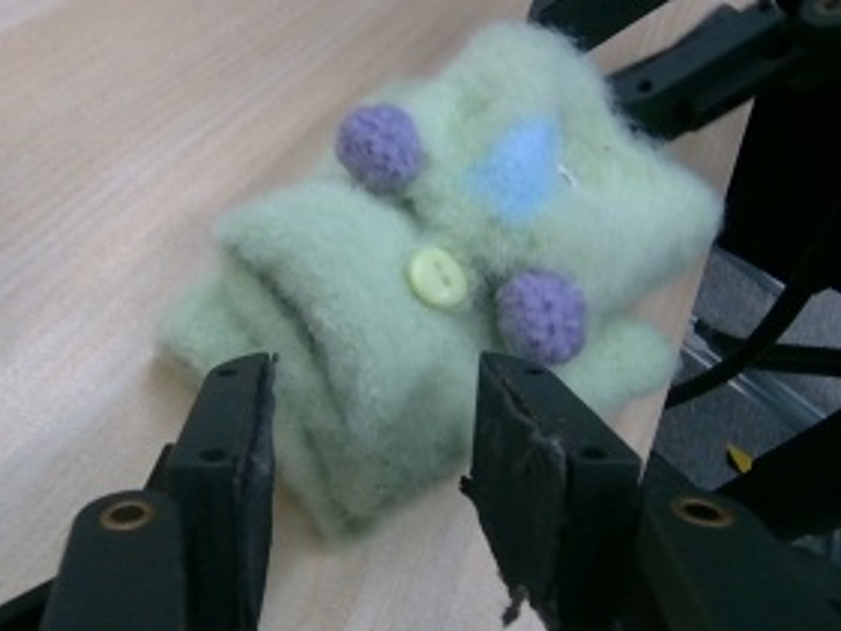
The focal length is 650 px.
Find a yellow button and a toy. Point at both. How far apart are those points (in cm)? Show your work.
Yellow button: pixel (435, 273), depth ≈ 11.9 cm
Toy: pixel (477, 231), depth ≈ 12.0 cm
Gap in the image plane ≈ 1.1 cm
Depth gap = 12.0 − 11.9 = 0.1 cm
Total distance = √(gap in the image plane² + depth gap²) = √(1.1² + 0.1²) = 1.1 cm
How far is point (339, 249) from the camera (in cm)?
11.6
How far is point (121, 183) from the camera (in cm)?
14.6
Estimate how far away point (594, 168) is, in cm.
13.2
